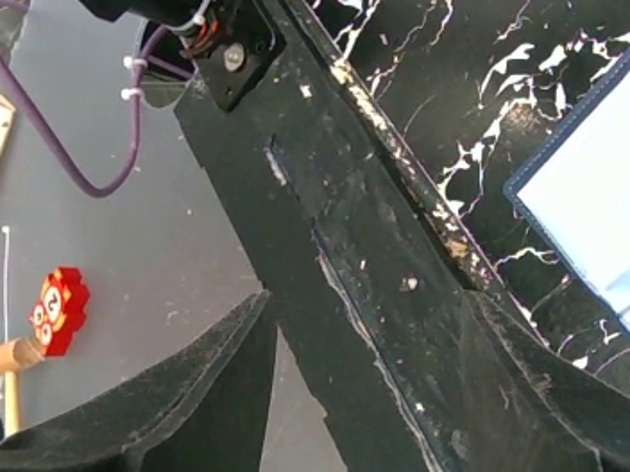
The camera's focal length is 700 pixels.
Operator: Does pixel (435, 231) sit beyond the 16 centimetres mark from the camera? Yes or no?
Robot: yes
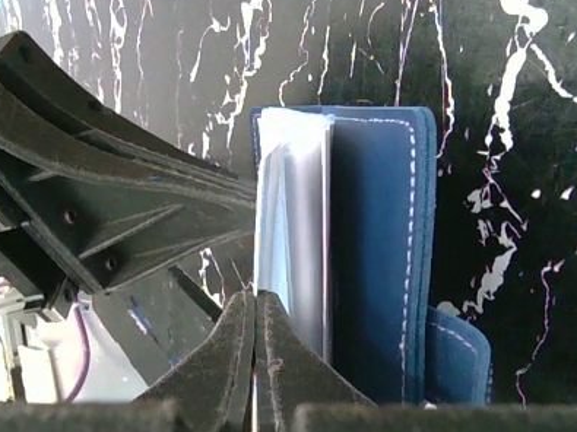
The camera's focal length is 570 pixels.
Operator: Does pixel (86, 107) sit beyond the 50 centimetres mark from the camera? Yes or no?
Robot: no
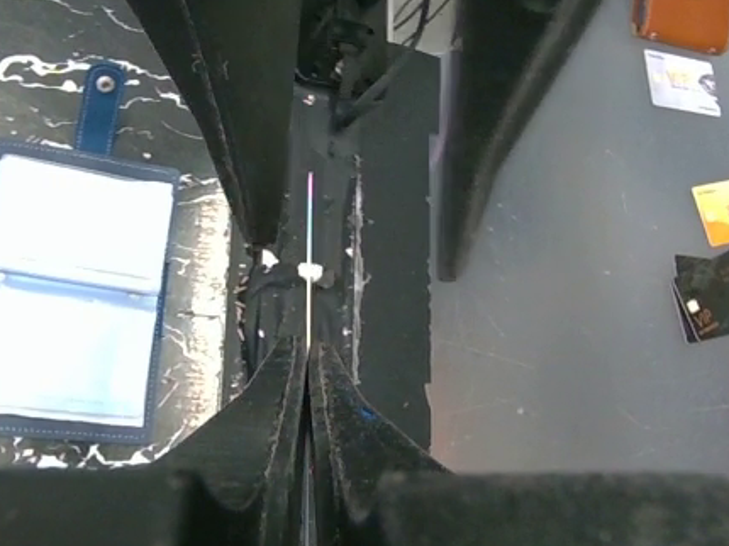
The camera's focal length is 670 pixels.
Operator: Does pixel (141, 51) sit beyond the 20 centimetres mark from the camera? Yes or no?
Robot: yes
